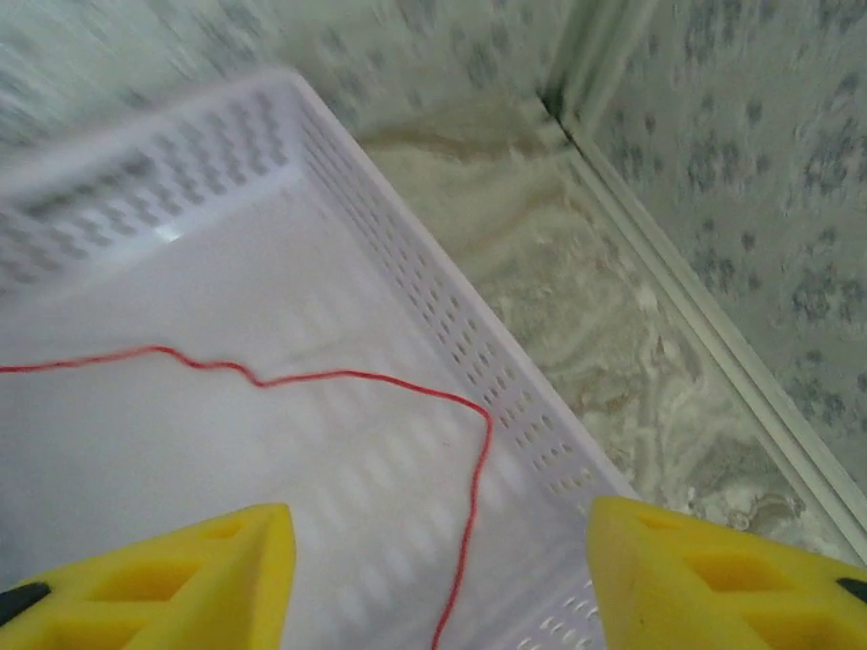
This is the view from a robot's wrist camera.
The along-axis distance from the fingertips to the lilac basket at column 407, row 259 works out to 210 mm.
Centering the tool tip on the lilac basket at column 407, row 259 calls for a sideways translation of 16 mm left.
